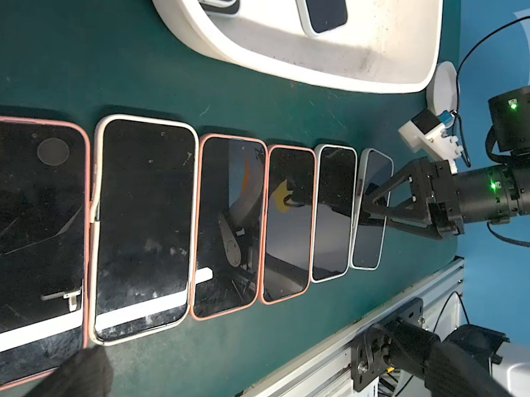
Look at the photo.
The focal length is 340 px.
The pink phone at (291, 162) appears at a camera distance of 34.9 cm.
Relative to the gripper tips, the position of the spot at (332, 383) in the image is lower.
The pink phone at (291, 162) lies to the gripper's right.
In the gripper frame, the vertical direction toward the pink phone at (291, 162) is down.
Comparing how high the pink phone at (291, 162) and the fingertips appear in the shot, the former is higher.
